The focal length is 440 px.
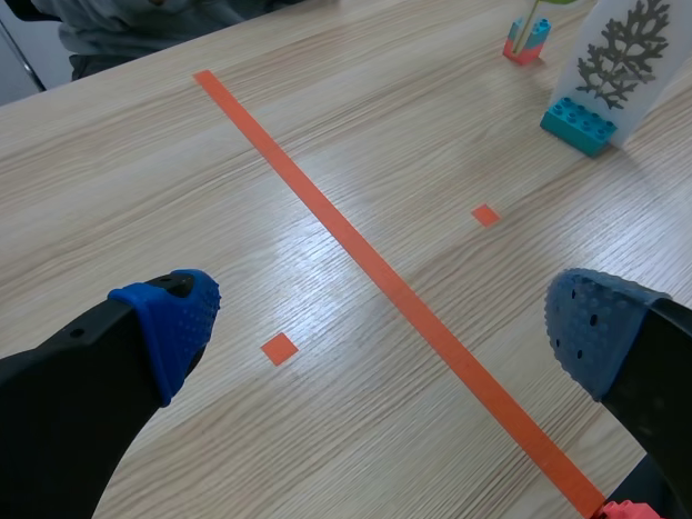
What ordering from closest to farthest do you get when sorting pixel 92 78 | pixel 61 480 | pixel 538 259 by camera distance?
pixel 61 480 → pixel 538 259 → pixel 92 78

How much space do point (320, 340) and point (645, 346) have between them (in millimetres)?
257

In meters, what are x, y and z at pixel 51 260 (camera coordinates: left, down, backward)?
(0.241, 0.001, -0.355)

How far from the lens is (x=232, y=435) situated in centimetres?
28.4

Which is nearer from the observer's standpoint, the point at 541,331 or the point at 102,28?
the point at 541,331

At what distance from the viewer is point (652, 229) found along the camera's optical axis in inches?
15.30

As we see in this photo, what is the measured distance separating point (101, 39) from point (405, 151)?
50.6 centimetres

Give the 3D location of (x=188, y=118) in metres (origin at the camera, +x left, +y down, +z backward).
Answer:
(0.162, -0.145, -0.452)

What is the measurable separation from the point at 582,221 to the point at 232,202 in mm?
315

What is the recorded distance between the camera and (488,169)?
0.425 metres

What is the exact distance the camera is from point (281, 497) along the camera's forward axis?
265 mm

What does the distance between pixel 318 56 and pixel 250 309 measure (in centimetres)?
33.6

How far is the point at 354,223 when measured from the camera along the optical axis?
15.10 inches

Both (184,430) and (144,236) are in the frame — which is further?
(144,236)

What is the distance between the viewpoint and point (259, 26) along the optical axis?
1.800 ft

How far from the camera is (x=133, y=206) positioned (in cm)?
38.8

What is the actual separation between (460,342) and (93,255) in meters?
0.303

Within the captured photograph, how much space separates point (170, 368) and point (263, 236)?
0.286 metres

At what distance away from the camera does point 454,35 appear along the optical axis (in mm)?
553

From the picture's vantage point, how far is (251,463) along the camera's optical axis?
27.5 centimetres

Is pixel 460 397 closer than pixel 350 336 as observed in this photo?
Yes

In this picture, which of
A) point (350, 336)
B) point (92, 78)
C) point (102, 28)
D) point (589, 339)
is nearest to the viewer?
point (589, 339)

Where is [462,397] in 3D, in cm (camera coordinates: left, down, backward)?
(-8.1, 9.6, -30.1)
